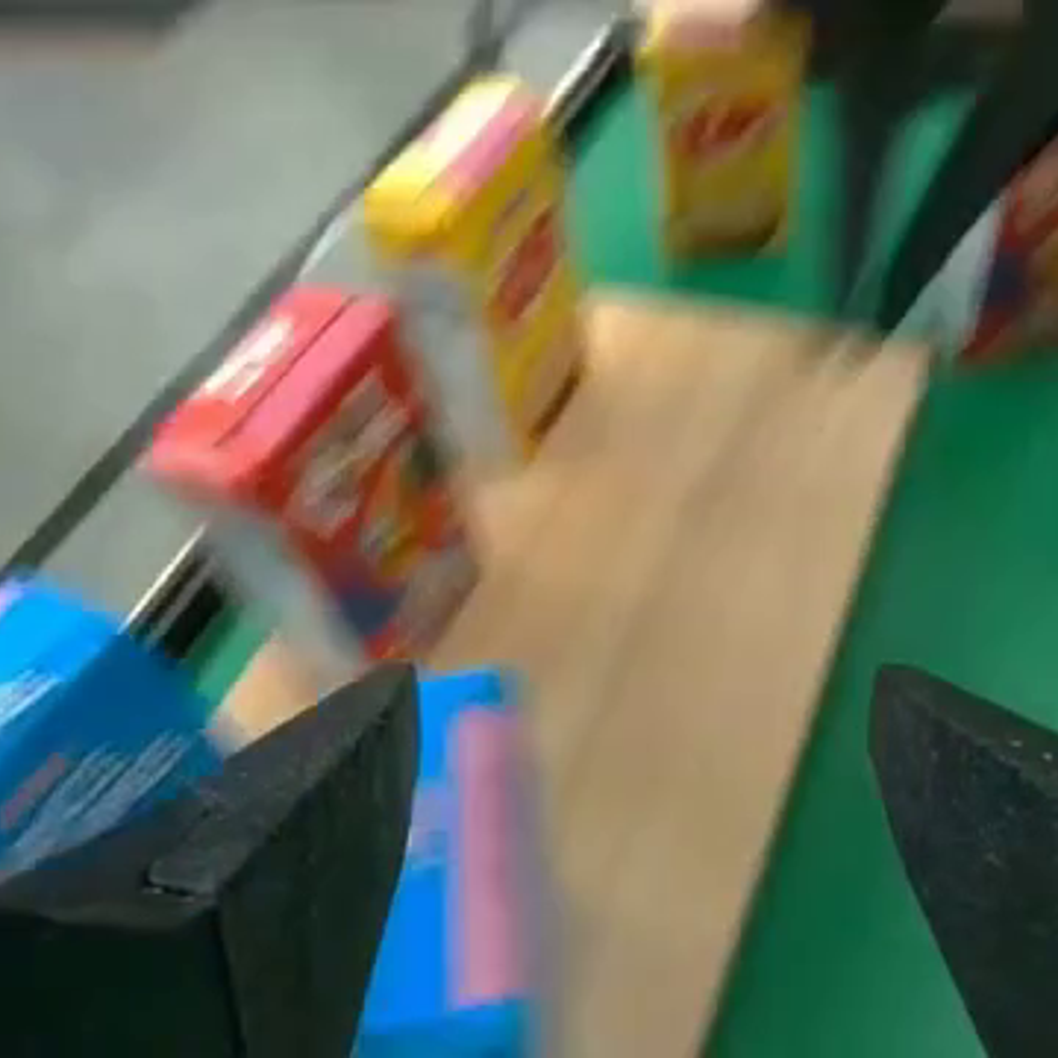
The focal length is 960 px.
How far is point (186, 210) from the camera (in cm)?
243.9
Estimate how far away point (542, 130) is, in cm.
34.1
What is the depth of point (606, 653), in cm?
33.6
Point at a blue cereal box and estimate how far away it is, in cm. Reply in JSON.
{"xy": [33, 736], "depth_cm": 20.3}
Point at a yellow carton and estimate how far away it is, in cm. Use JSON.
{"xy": [465, 204], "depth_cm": 31.1}
